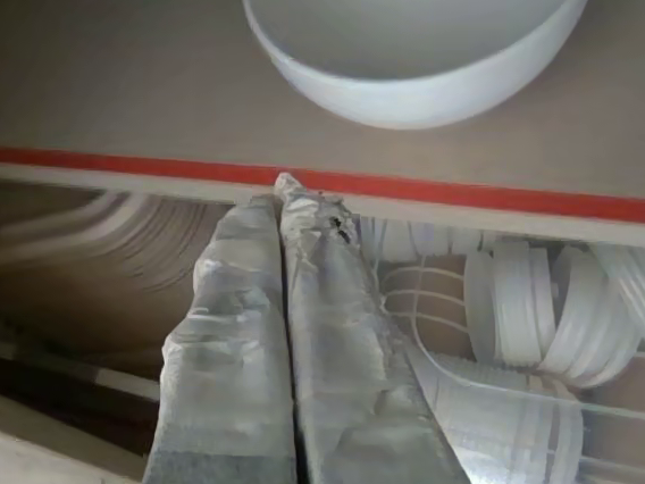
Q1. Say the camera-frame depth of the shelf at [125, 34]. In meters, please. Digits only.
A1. 0.349

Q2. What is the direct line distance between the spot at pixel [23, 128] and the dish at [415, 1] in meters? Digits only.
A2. 0.192

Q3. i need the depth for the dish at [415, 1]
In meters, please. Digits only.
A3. 0.288

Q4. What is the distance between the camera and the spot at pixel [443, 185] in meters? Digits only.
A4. 0.278

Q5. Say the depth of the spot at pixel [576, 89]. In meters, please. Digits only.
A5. 0.282

